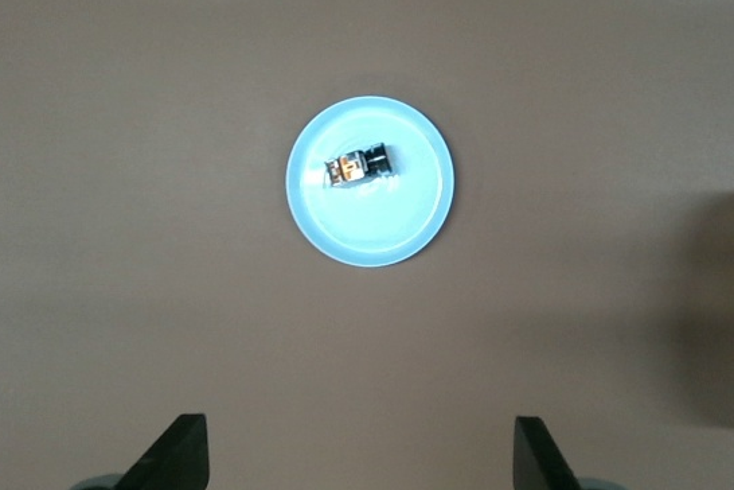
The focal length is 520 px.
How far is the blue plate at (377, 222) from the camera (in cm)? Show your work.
Real size ≈ 18.4 cm
Edge pixels: (370, 97), (370, 265)
Size in pixels = 265 − 97 = 168 px
Depth = focal length × real size ÷ size in pixels = 520 × 18.4 ÷ 168 = 57.0 cm
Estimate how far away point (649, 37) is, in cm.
54.1
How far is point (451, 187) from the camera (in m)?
0.563
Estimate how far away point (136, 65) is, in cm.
60.8
